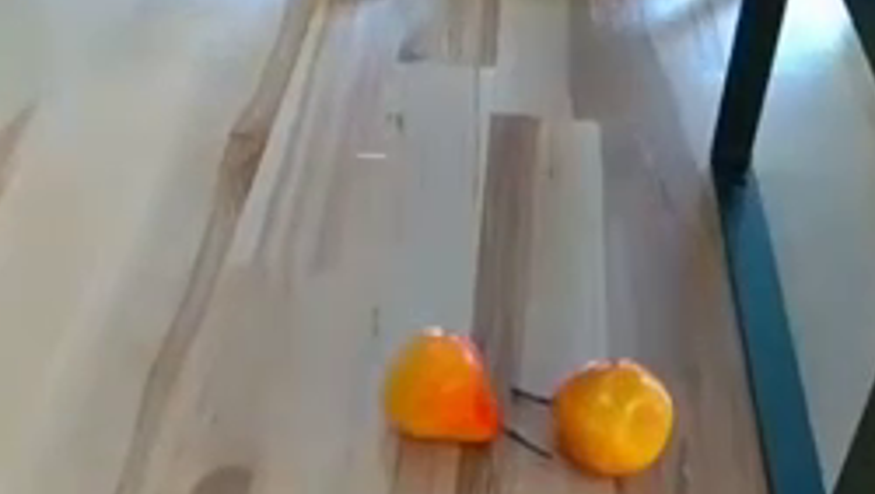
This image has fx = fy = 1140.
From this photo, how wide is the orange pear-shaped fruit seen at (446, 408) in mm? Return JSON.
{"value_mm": 30}
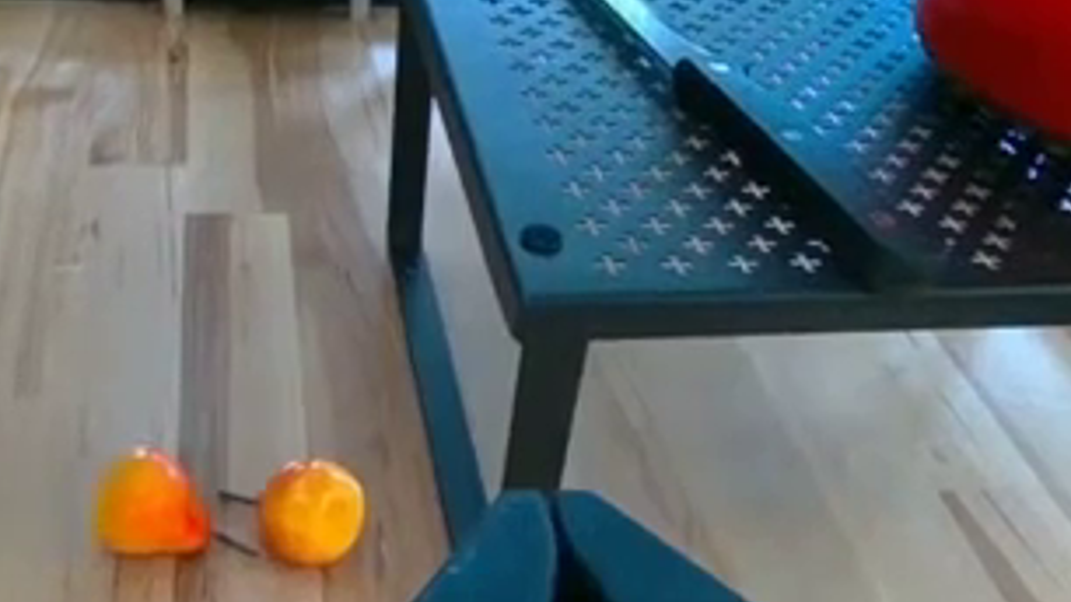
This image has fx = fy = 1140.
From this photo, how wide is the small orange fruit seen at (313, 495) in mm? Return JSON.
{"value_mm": 32}
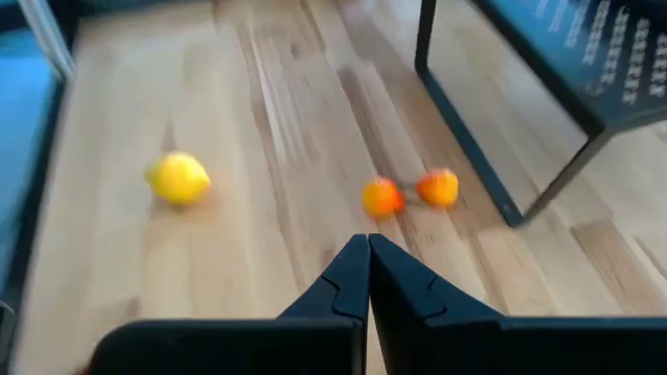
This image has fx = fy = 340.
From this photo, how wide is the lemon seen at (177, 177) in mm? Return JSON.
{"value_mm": 44}
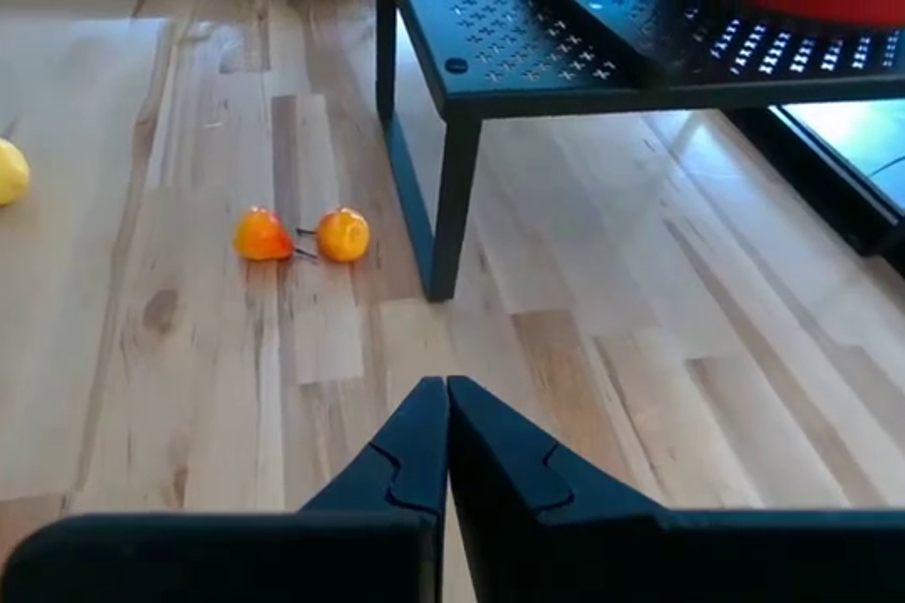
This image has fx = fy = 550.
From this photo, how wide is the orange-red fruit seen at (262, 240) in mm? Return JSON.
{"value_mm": 31}
